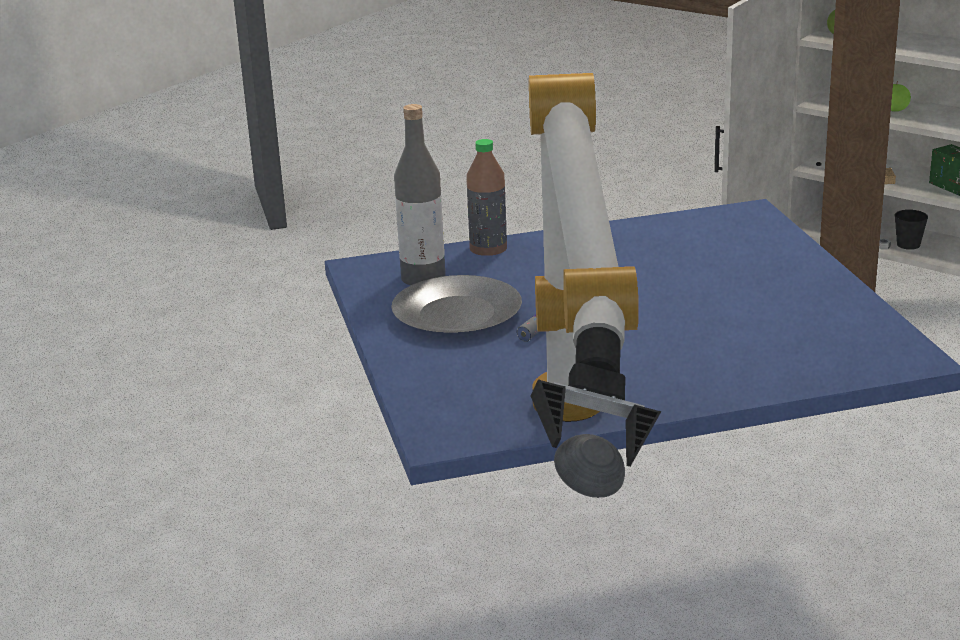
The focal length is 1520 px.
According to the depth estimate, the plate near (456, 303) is 2.46 m from the camera.
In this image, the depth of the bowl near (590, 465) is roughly 1.62 m.
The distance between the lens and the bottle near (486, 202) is 2.59 m.
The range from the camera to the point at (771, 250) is 2.61 m.
